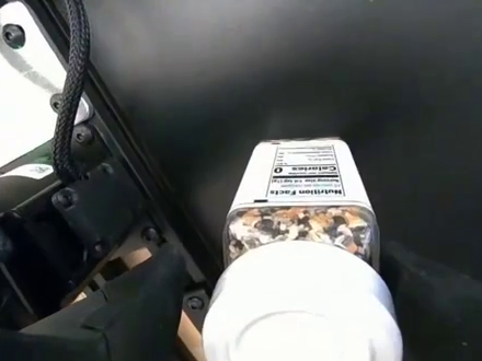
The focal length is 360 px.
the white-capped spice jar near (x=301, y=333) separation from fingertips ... 3.7 centimetres
